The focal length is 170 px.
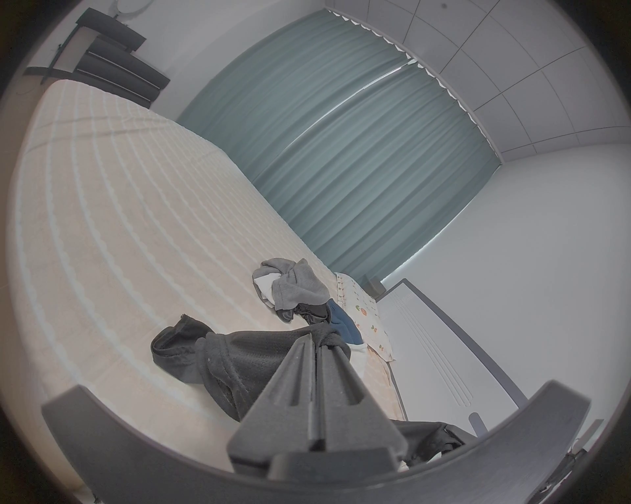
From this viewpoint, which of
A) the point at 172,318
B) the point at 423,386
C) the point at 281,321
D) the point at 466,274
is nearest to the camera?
the point at 172,318

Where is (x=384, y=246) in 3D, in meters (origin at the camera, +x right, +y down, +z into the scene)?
(0.720, -0.055, 1.676)

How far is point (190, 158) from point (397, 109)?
1939 mm

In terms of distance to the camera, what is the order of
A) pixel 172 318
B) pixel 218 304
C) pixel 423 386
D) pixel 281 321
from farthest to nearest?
pixel 423 386
pixel 281 321
pixel 218 304
pixel 172 318

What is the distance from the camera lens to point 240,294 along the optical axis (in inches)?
15.98

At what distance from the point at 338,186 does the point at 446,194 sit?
1.169 metres

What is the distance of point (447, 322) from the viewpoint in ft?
2.405

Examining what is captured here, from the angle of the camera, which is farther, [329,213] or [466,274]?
[329,213]

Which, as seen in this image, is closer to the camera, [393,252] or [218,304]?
[218,304]

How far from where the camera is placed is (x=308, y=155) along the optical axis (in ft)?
5.108

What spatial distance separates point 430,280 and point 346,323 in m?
0.957

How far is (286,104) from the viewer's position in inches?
57.23

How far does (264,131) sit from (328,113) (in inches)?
27.25

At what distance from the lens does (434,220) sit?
61.45 inches

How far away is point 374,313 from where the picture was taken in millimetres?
1118

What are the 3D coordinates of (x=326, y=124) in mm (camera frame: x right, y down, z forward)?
(118, -1278, 1474)

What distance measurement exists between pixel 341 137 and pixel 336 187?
519 mm

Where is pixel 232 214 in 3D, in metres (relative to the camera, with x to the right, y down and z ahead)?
(-0.345, -0.155, 0.666)

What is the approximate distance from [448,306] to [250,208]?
129.1 cm

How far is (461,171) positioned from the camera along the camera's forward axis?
140.5 cm

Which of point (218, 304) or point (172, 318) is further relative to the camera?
point (218, 304)

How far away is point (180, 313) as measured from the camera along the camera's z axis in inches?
9.51

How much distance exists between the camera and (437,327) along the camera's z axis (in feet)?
2.490
